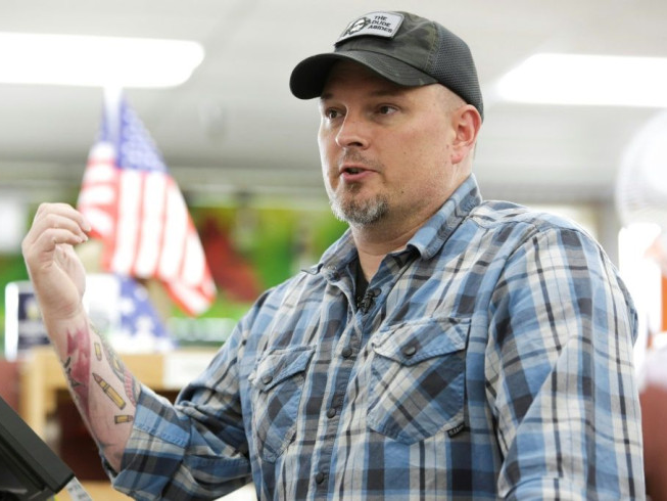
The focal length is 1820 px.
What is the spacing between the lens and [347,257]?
8.85 ft

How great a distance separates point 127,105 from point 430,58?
393 centimetres

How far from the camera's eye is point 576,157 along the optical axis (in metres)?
15.6

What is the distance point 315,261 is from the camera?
1763 centimetres

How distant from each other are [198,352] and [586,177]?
1278 cm

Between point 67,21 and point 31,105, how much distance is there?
3438 millimetres

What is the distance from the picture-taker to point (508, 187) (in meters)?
17.8

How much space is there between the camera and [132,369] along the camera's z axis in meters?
4.36

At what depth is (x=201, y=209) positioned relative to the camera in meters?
17.2

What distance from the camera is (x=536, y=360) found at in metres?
2.03

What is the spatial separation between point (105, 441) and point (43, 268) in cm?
37

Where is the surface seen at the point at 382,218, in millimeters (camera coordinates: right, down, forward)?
(69, -45, 2555)

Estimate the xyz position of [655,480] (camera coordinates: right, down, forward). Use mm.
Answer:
(548, 391, 3094)

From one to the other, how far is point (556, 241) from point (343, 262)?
55 centimetres

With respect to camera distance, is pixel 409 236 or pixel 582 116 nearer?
pixel 409 236

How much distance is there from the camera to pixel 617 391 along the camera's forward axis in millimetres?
2018

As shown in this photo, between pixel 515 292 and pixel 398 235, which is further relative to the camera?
pixel 398 235

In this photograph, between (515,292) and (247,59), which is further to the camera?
(247,59)

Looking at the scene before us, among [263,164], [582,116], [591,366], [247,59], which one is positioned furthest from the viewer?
[263,164]

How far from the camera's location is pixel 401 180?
8.37ft

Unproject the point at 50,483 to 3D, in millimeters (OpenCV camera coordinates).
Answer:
(-288, 237, 1848)

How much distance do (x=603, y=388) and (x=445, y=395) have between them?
0.25m

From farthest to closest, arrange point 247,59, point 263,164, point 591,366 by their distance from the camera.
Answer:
point 263,164 → point 247,59 → point 591,366
